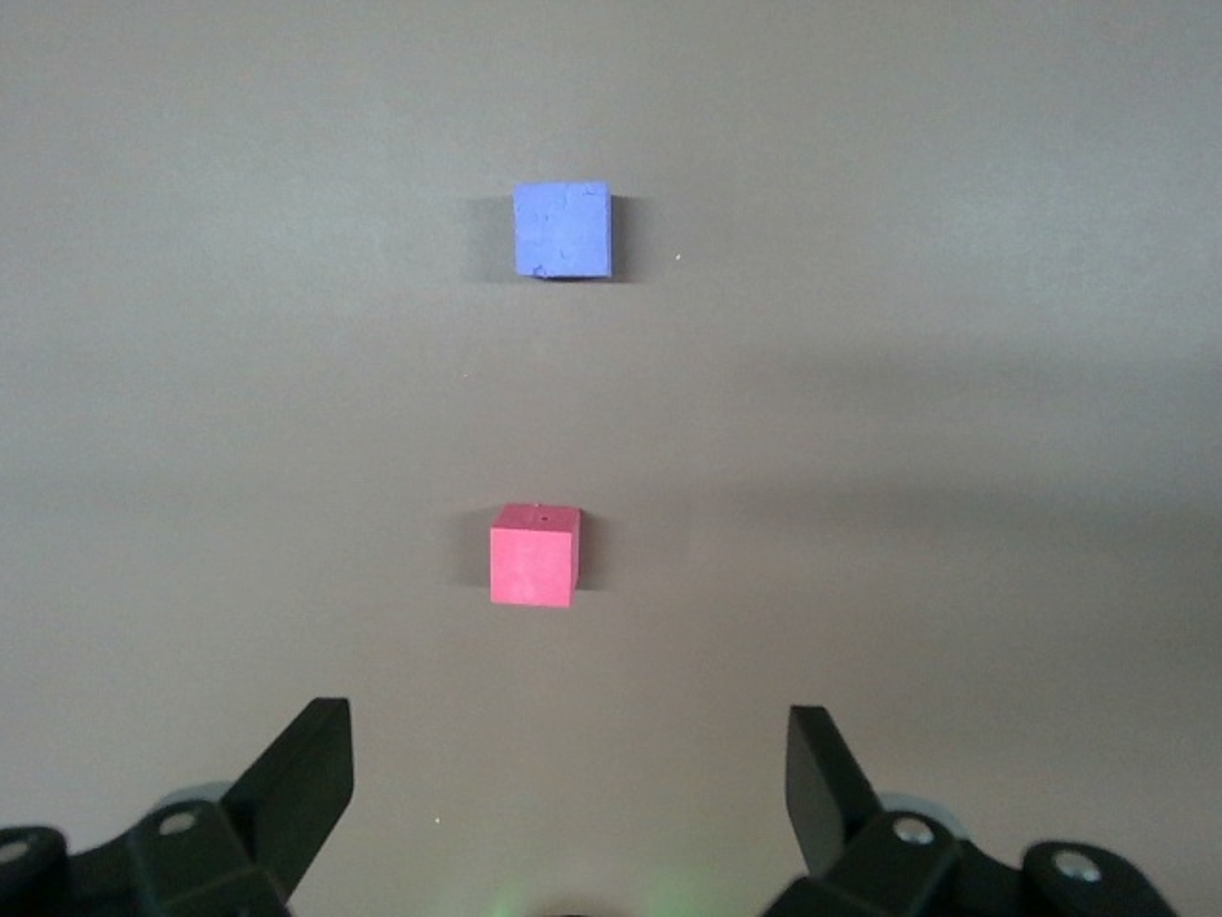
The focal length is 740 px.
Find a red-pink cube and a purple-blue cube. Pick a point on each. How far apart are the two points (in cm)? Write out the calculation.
Red-pink cube: pixel (535, 554), depth ≈ 54.1 cm
Purple-blue cube: pixel (562, 230), depth ≈ 48.6 cm
Offset across the image ≈ 22.1 cm
Depth offset = 54.1 − 48.6 = 5.5 cm
Total distance = √(offset across the image² + depth offset²) = √(22.1² + 5.5²) = 22.8 cm
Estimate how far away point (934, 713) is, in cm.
61.9
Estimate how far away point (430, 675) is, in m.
0.633
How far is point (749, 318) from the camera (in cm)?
55.1
